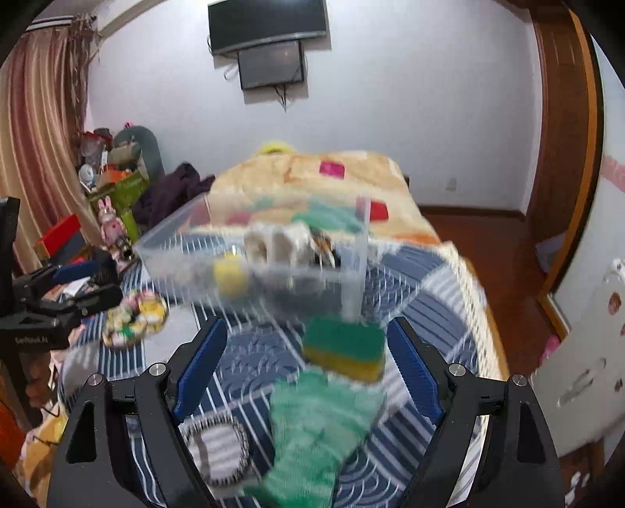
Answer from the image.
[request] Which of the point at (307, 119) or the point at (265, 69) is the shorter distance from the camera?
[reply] the point at (265, 69)
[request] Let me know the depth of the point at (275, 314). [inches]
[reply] roughly 8.7 in
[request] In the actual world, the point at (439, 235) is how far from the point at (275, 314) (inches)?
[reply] roughly 61.1 in
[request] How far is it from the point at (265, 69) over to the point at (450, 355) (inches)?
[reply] roughly 61.2 in
